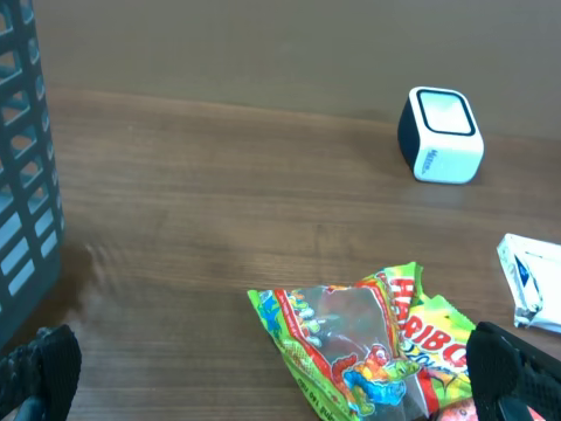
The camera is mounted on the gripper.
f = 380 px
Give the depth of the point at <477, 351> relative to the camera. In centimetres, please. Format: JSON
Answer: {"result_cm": 8.8}
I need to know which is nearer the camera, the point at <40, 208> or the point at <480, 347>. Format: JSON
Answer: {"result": "point at <480, 347>"}
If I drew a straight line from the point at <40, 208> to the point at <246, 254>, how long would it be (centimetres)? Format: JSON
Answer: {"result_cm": 17.9}
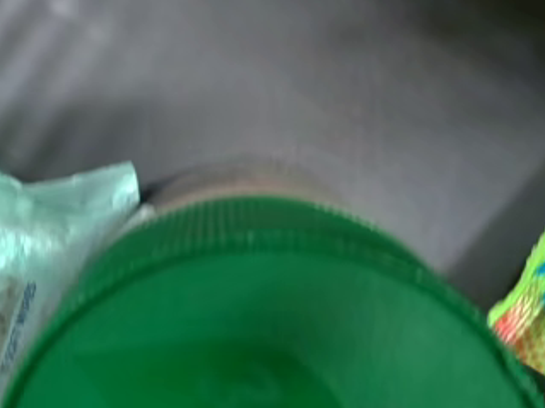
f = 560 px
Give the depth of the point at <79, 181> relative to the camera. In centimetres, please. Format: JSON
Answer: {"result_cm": 12.7}
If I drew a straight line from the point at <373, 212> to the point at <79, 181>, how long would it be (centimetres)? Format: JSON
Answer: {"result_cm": 7.1}
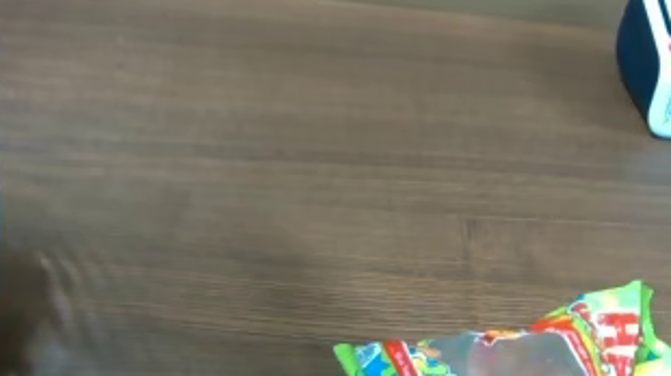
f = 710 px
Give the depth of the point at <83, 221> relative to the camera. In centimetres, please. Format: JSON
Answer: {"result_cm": 39.1}
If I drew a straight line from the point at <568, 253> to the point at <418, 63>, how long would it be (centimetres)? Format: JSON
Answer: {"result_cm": 21.5}
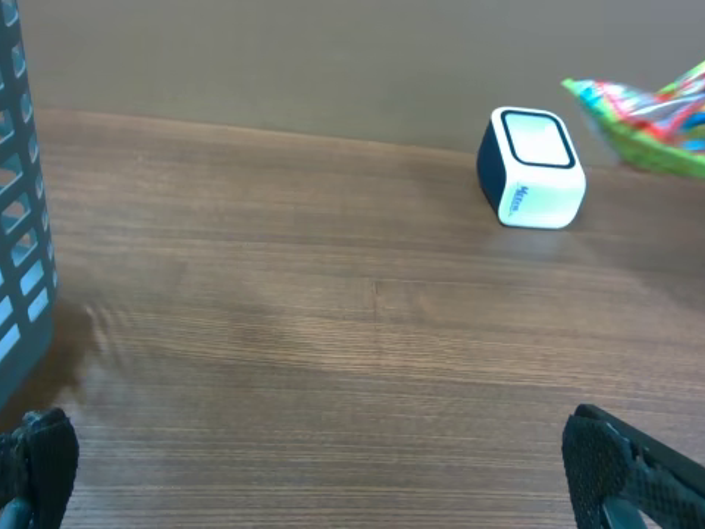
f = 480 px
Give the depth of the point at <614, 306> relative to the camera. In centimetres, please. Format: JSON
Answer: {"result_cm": 44.6}
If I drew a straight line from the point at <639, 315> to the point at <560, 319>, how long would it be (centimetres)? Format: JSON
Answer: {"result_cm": 8.2}
